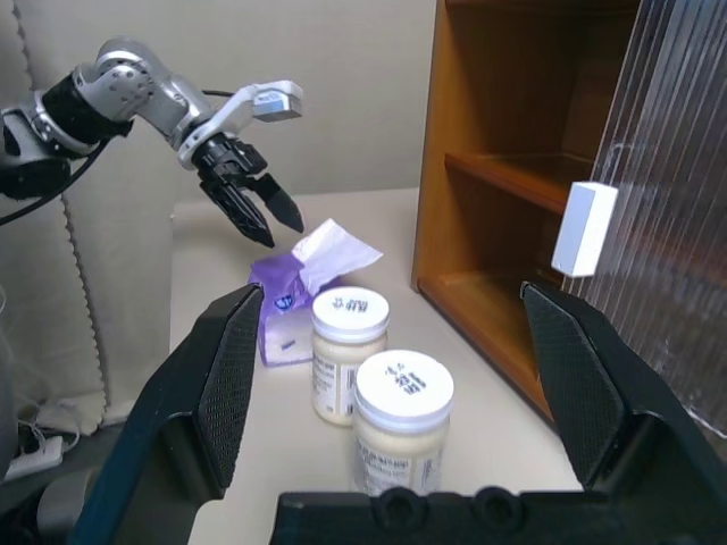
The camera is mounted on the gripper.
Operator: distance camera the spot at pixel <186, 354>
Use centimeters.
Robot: 8 centimeters
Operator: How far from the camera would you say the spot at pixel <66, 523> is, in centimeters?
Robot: 42 centimeters
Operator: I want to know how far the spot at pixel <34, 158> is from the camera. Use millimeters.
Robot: 397 millimeters
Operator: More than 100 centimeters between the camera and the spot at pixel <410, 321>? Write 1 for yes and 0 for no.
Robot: 0
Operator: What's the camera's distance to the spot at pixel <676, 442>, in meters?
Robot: 0.06 meters
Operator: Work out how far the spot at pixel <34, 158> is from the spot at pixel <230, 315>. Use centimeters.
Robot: 42 centimeters
